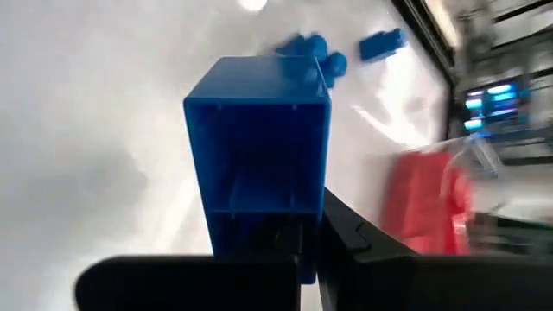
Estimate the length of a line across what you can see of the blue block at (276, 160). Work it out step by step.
True span ≈ 3.5 cm
Opposite edges: (192, 152), (326, 166)
Apparent span = √((326 - 192)² + (166 - 152)²) = 135 px
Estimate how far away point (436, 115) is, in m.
0.56
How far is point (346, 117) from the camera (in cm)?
37.2
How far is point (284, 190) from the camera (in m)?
0.09
